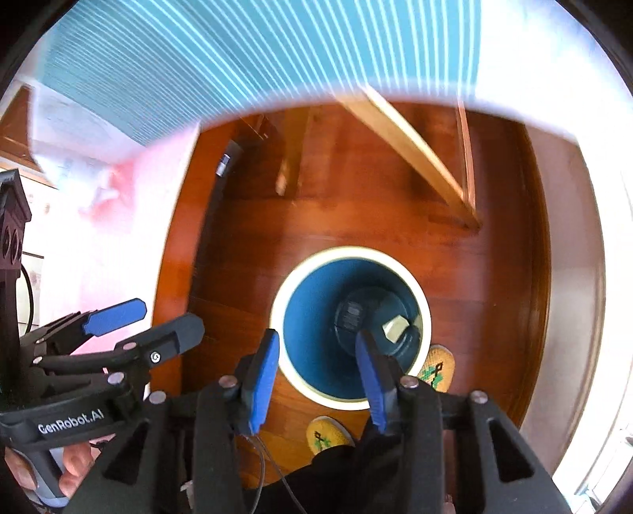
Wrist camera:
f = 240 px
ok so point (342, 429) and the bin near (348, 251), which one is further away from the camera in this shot Point (342, 429).
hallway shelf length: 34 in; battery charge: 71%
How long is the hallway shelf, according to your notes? The hallway shelf is 34 inches long.
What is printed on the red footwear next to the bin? The footwear next to the bin is yellow, not red, and it has a green and dark pattern on it.
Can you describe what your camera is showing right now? I'm looking down past my black and blue gripper jaws at a blue bin with a pale rim on a reddish wooden floor, with someone's yellow footwear beside it and a light blue striped surface at the top.
